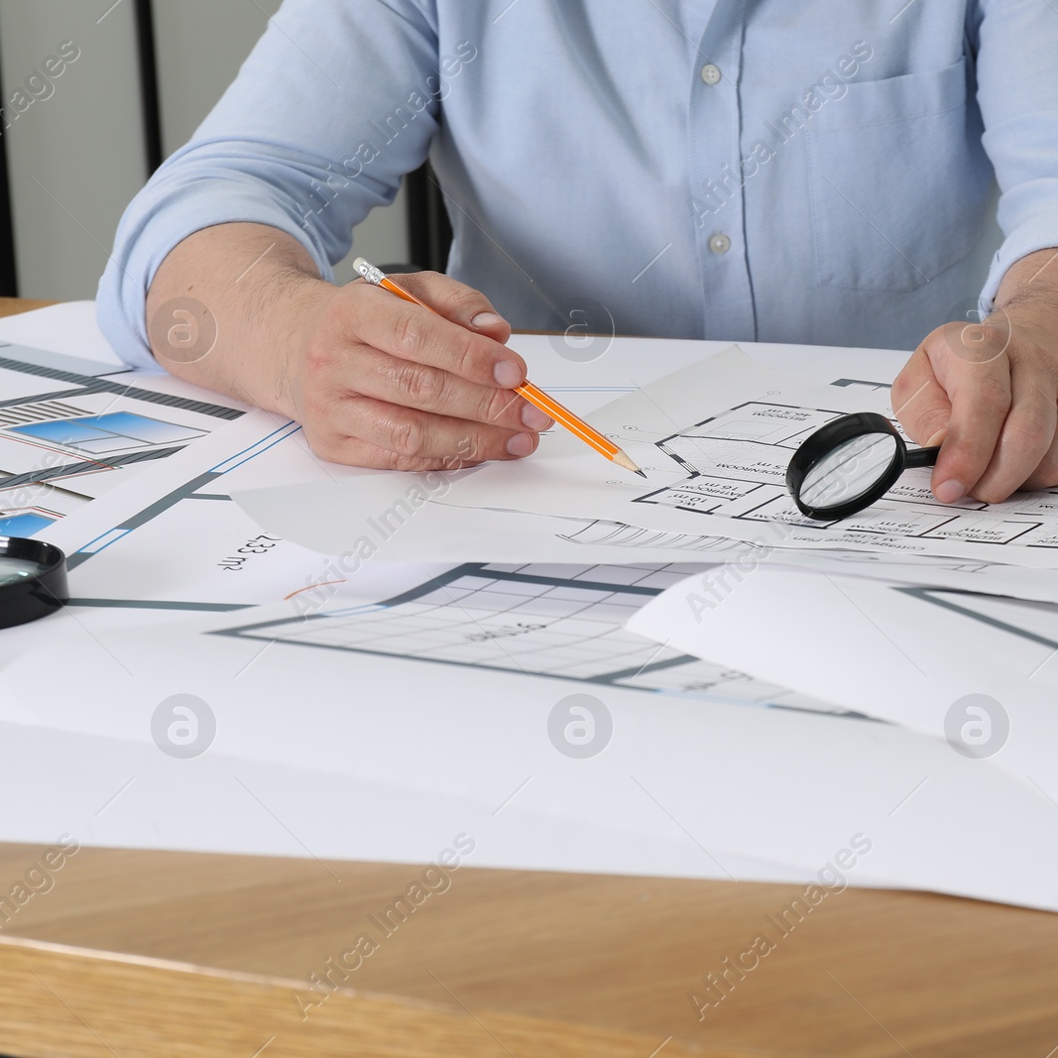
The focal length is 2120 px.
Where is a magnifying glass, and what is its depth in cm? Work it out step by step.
Position in the image: (850, 465)
Edge pixels: (791, 494), (937, 447)
Span in pixels = √((937 − 791)² + (494 − 447)²) = 153 px
Real span ≈ 7.8 cm
Distance from the camera = focal length × real span / span in pixels = 2120 × 7.8 / 153 = 108.1 cm
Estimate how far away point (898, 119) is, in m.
1.634
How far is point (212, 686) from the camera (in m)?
0.882
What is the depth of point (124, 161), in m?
3.228
